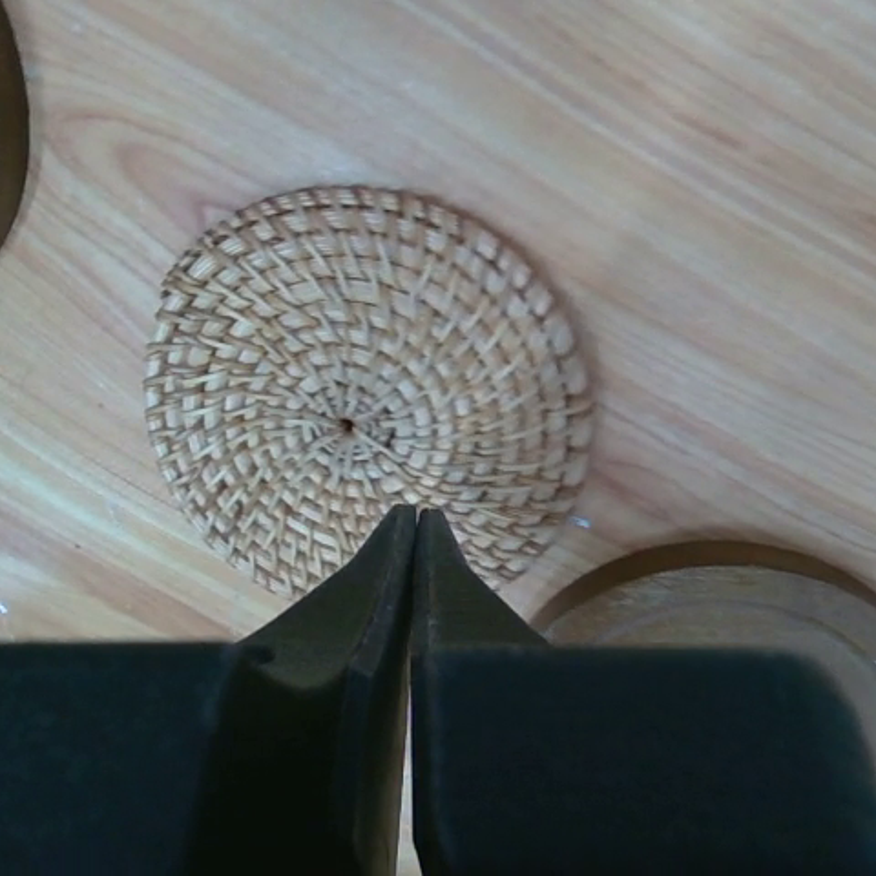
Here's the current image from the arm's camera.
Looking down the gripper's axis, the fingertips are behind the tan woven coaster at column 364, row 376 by 32 mm.
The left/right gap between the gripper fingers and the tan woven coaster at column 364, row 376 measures 12 mm to the left.
